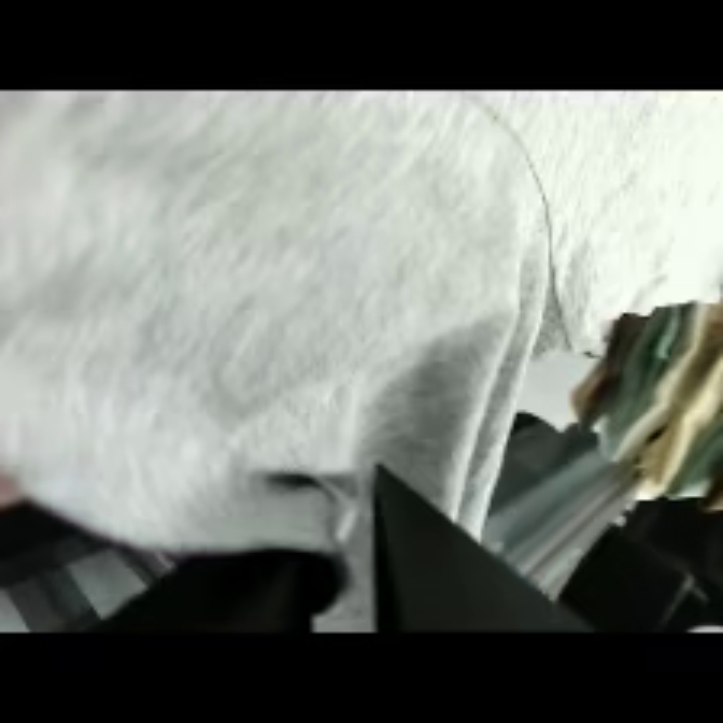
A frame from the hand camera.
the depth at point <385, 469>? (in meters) Approx. 0.162 meters
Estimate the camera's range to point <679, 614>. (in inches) Approx. 22.5 inches
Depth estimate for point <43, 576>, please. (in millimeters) Approx. 148 millimeters
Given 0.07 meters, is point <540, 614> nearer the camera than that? No
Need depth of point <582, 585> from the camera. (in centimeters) Approx. 60.2 centimeters
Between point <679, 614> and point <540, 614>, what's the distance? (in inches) Approx. 21.0 inches
